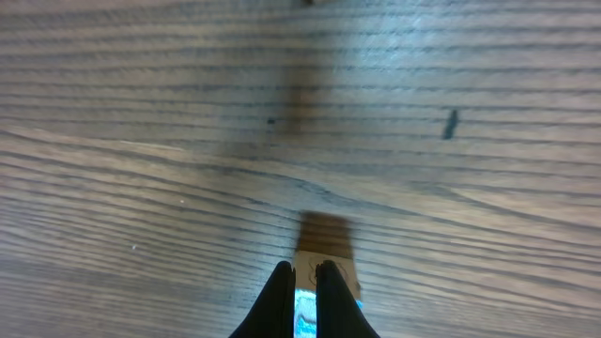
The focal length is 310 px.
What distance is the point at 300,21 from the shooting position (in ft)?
0.406

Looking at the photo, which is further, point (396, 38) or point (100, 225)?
point (100, 225)

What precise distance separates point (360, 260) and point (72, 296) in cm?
15.7

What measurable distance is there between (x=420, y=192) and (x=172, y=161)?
0.380 feet

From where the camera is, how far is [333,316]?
0.065m

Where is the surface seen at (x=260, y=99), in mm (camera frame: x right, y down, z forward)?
(-18, -30, 133)

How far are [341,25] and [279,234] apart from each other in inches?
3.84

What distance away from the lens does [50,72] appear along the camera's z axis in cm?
13.4

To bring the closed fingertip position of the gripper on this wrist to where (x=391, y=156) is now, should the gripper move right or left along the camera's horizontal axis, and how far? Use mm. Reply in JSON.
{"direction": "right", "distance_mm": 41}

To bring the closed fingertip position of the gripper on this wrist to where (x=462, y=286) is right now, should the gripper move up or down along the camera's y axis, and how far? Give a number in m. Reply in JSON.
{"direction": "down", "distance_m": 0.025}

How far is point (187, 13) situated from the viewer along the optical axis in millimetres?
125

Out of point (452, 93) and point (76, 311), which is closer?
point (452, 93)

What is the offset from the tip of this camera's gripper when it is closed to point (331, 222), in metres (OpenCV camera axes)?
(0.015, -0.008, 0.051)

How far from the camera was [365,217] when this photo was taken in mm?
145

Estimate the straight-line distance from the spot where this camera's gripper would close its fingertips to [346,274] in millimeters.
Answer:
55

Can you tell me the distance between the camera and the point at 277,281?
0.078 metres

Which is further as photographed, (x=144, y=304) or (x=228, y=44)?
(x=144, y=304)

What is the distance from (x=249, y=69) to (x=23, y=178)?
0.126 metres

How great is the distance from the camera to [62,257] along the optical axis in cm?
16.0

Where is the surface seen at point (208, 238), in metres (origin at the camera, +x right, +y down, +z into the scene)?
(-0.047, 0.034, 0.152)

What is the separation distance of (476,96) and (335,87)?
0.195 feet

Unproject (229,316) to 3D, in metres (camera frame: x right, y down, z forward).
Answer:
(-0.039, 0.079, 0.164)

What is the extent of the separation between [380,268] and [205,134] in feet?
0.348

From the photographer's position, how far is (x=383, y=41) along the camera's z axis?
124 mm

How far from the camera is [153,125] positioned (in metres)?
0.138
